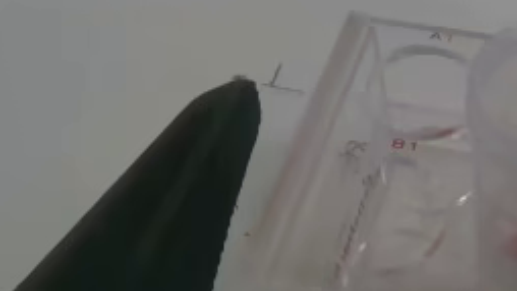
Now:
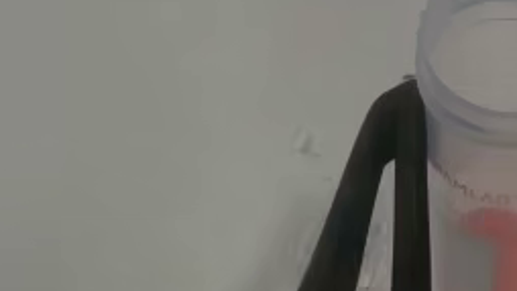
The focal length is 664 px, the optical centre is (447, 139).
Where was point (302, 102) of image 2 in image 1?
[265, 27]
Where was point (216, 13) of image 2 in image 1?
out of view
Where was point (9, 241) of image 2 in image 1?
out of view
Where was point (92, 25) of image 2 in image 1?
out of view
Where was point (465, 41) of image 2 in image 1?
moved
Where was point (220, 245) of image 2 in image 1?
hidden
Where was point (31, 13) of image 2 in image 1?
out of view
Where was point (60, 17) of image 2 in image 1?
out of view
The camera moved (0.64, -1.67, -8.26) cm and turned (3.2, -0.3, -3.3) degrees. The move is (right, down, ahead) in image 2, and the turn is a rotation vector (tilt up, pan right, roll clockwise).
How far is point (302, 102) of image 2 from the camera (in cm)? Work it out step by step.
Match in image 1: (265, 27)
Lens distortion: small
Corrected for the turn = (265, 27) rotated by (-3.2, 0.3, 3.3) degrees = (276, 55)
Shift in y = 55 - 102 = -47 px
Pixels from centre = 55 - 139 = -84 px
Depth = (focal length · move down - pixels from centre · move ahead) / shift = (664 · (-1.67) - (-84) · (-8.26)) / (-47) = (-1108.88 - 693.84) / (-47) = -1802.72 / (-47) = 38.4 cm
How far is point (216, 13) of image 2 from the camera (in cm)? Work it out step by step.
Match in image 1: out of view, so can't triangulate
Depth ≈ 42.3 cm
